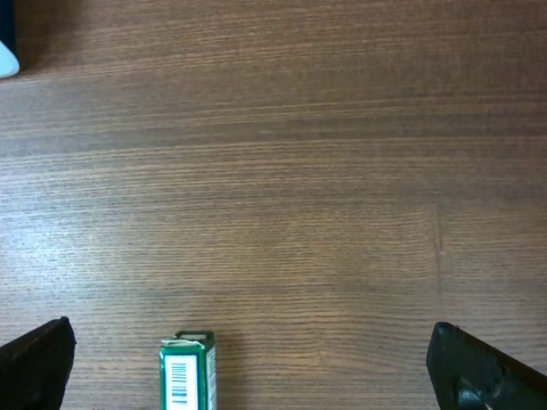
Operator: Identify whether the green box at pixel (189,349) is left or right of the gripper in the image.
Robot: left
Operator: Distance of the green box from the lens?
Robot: 8.0 inches
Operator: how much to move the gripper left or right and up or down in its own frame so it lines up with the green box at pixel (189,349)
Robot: left 1.3 inches / down 3.4 inches
